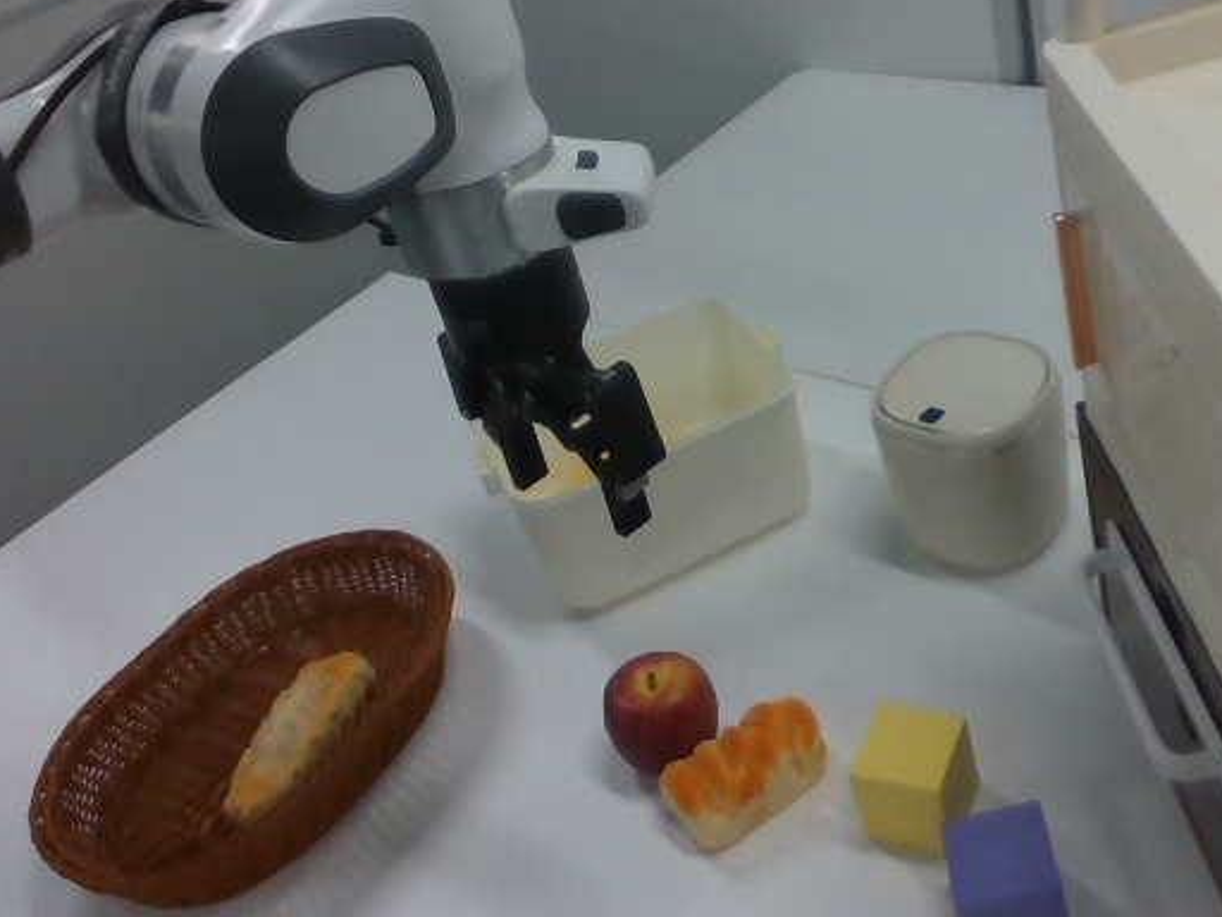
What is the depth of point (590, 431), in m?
0.758
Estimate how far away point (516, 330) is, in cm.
72.1
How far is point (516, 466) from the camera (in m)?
0.835
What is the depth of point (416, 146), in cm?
62.7
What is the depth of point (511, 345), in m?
0.724
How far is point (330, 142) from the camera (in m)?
0.598
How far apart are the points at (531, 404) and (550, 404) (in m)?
0.010
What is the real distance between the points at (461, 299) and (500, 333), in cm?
2.5
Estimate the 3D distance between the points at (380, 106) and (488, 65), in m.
0.068
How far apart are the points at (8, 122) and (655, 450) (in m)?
0.333
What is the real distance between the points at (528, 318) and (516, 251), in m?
0.039
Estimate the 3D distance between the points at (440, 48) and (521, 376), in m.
0.192
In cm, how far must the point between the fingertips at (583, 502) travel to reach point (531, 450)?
4.8
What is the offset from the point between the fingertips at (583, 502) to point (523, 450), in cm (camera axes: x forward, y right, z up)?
1.8, -3.7, 2.8
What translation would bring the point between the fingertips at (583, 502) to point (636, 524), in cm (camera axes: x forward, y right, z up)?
-4.6, 3.3, -0.6
